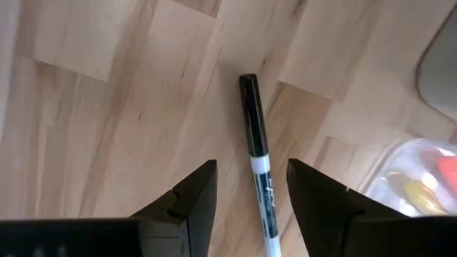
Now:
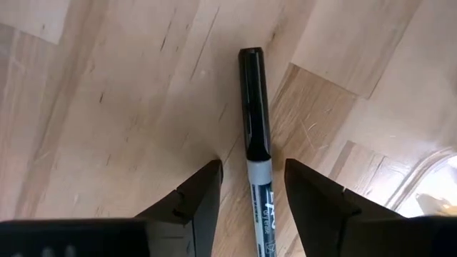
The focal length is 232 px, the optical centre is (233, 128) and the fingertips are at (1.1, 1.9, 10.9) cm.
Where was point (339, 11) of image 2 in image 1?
[312, 41]
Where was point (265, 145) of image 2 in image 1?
[263, 144]
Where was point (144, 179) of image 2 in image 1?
[172, 176]
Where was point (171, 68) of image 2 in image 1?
[189, 91]
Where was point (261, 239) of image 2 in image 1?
[264, 215]
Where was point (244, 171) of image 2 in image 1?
[248, 164]
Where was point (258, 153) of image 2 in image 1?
[258, 151]
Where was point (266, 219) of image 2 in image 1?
[267, 199]
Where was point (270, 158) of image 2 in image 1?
[268, 153]
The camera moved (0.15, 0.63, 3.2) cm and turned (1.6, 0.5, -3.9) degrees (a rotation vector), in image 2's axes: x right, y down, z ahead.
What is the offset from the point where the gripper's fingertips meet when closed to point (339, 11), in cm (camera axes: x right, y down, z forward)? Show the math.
Match in image 1: (312, 41)
Lens distortion: small
Without the rotation = (312, 41) rotated by (-1.6, -0.5, 3.9) degrees = (314, 54)
Shift in y = 54 - 11 = 43 px
Pixels from centre = 54 - 128 = -74 px
Depth = (focal length * move down - pixels from centre * move ahead) / shift = (232 * 0.63 - (-74) * 3.2) / 43 = (146.16 - (-236.8)) / 43 = 382.96 / 43 = 8.9 cm
Right of the camera = (x - centre x) * depth / focal length = (339 - 233) * 8.9 / 232 = 4.1 cm
Down from the camera = (y - centre y) * depth / focal length = (11 - 128) * 8.9 / 232 = -4.5 cm
Offset = (right, down, depth) - fingertips = (4.1, -4.5, 8.9) - (1.1, 1.9, 10.9) = (3.0, -6.4, -2.0) cm
Is that point where the fingertips would close? no
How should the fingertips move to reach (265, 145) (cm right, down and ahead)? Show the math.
Match in image 1: (263, 144)
Lens distortion: small
Without the rotation = (263, 144) rotated by (-1.6, -0.5, 3.9) degrees = (260, 152)
Shift in y = 152 - 145 = 7 px, too small to triangulate
Estimated depth ~ 9.4 cm
Right of the camera = (x - centre x) * depth / focal length = (265 - 233) * 9.4 / 232 = 1.3 cm
Down from the camera = (y - centre y) * depth / focal length = (145 - 128) * 9.4 / 232 = 0.7 cm
Offset = (right, down, depth) - fingertips = (1.3, 0.7, 9.4) - (1.1, 1.9, 10.9) = (0.2, -1.2, -1.5) cm
Is that point where the fingertips would close? maybe
